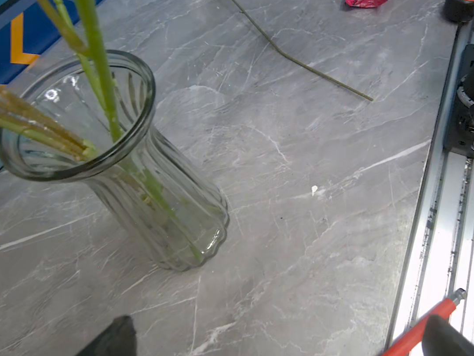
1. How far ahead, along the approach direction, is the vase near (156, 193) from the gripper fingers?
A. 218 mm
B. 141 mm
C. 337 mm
B
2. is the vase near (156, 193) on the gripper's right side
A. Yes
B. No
B
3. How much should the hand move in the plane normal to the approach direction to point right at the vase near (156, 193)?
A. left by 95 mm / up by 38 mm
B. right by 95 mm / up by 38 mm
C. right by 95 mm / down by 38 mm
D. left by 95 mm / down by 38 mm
D
